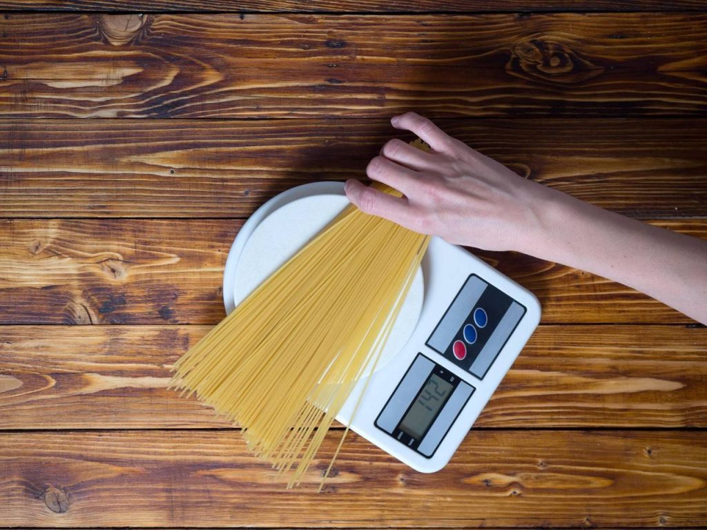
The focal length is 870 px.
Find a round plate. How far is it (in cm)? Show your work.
Pixel: (289, 241)
Edges: (244, 226), (418, 316)
Size in the image = √((418 - 244)² + (316 - 226)²) = 196 px
True size ≈ 15.3 cm
Distance from the camera = focal length · true size / size in the image = 870 · 15.3 / 196 = 67.9 cm
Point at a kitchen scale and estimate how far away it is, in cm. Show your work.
Pixel: (422, 336)
Edges: (257, 211), (489, 398)
Size in the image = √((489 - 257)² + (398 - 211)²) = 298 px
True size ≈ 23.7 cm
Distance from the camera = focal length · true size / size in the image = 870 · 23.7 / 298 = 69.2 cm
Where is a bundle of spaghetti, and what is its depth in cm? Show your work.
Pixel: (306, 339)
Edges: (237, 423), (398, 192)
Size in the image = √((398 - 237)² + (423 - 192)²) = 282 px
True size ≈ 21.5 cm
Distance from the camera = focal length · true size / size in the image = 870 · 21.5 / 282 = 66.3 cm
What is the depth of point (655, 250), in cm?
63.7
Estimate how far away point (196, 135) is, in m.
0.759
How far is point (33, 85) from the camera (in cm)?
75.9
